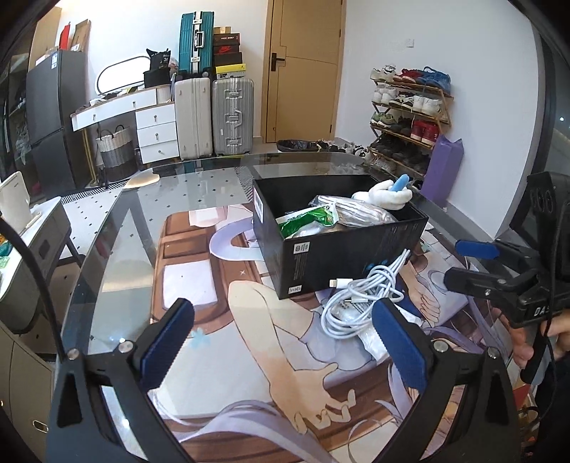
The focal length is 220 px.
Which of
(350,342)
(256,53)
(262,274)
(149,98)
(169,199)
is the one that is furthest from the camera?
(256,53)

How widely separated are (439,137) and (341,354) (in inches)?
59.90

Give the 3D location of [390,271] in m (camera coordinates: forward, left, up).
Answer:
(0.181, -0.098, -0.032)

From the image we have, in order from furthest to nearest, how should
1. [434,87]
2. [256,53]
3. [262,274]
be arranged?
[256,53] → [434,87] → [262,274]

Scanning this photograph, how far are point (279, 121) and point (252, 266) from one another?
7.832 ft

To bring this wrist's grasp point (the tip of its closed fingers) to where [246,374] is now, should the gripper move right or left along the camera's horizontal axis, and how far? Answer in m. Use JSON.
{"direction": "left", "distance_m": 0.029}

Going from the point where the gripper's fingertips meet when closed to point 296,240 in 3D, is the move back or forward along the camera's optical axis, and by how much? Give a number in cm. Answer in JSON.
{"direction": "forward", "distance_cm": 3.4}

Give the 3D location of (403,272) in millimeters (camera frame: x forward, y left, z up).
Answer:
(245, -151, -45)

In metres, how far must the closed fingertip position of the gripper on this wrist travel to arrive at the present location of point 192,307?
0.055

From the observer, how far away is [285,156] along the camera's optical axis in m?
0.593

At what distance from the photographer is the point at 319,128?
2.426 metres

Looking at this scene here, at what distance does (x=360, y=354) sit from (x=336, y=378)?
32 mm

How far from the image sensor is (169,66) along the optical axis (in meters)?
1.205

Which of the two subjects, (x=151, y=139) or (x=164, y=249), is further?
(x=151, y=139)

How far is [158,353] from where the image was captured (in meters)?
0.065

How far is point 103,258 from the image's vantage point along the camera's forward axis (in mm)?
226

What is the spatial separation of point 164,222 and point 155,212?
0.050 metres

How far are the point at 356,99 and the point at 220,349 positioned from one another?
8.469 feet

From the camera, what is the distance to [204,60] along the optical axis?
1238mm

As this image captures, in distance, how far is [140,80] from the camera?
129.6 centimetres

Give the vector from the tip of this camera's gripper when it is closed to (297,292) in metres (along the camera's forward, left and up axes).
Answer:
(0.077, -0.013, -0.019)

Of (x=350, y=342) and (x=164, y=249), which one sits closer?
(x=350, y=342)

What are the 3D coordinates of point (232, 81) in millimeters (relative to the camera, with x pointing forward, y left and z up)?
(1395, 408, 1246)

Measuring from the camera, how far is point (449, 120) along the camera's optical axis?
3.499ft

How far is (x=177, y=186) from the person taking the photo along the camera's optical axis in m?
0.408

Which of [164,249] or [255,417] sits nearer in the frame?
[255,417]

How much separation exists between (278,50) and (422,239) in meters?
2.399
